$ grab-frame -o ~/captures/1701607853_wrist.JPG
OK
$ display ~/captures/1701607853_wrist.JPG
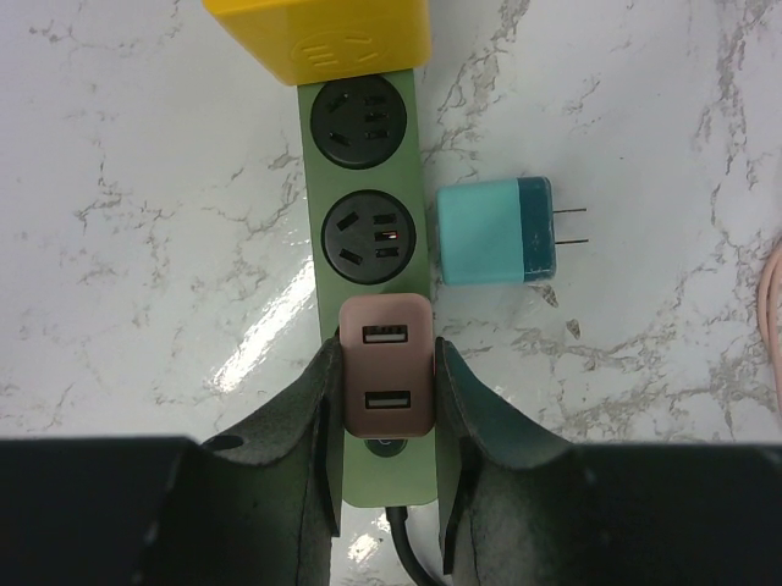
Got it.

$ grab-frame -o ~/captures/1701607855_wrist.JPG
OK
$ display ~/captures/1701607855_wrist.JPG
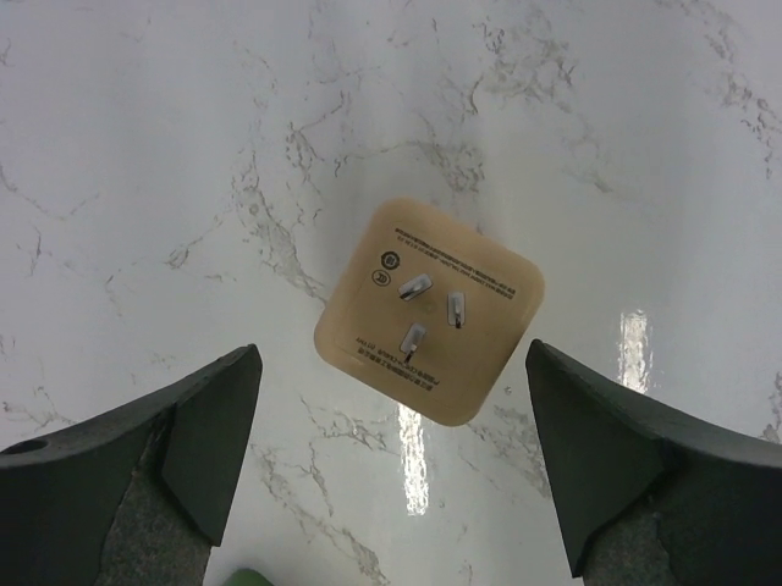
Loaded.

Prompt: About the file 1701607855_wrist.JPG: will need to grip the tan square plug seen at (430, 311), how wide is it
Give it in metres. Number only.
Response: 0.056

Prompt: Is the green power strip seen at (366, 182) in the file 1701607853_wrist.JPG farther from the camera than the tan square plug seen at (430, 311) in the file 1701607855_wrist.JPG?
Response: yes

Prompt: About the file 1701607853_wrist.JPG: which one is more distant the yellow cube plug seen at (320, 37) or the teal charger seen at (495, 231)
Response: teal charger

